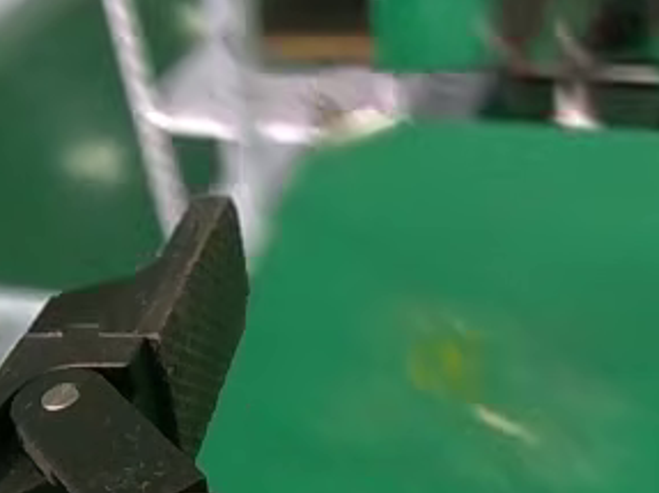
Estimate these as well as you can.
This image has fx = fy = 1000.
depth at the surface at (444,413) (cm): 64.3
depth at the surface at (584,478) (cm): 58.4
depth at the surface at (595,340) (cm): 66.3
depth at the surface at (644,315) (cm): 67.1
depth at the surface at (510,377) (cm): 65.3
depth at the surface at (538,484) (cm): 58.7
